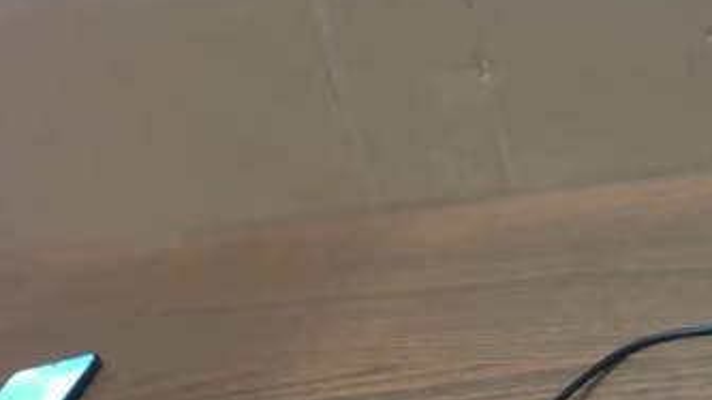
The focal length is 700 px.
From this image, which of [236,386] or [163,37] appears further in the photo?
[163,37]

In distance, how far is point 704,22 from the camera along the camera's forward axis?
1.704 ft

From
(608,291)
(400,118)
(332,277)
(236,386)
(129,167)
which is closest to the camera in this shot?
(608,291)

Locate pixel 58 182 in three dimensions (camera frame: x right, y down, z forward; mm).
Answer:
(-329, -19, 846)

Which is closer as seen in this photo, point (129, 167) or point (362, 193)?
point (362, 193)

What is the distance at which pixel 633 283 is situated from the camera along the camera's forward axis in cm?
45.2

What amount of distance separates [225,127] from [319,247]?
0.162m

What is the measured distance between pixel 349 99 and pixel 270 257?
0.169 metres

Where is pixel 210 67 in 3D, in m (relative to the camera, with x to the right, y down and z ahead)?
(-0.137, -0.128, 0.707)

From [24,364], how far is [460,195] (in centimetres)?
40.6

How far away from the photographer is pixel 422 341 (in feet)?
1.543

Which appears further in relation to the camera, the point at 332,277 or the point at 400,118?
the point at 400,118

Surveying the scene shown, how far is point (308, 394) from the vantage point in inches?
18.04

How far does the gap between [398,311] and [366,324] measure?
0.084 feet

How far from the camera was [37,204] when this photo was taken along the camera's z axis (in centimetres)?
87.2

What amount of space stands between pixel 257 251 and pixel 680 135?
0.417 metres

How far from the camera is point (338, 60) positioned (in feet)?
2.143

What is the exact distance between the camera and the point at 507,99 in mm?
607

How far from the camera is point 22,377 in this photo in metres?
0.585

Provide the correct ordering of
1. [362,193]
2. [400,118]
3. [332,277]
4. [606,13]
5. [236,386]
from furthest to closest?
[362,193], [400,118], [332,277], [606,13], [236,386]

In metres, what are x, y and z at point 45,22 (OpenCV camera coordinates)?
(-0.304, -0.177, 0.755)

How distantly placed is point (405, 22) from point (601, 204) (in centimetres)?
23.4

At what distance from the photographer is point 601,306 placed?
1.439 ft
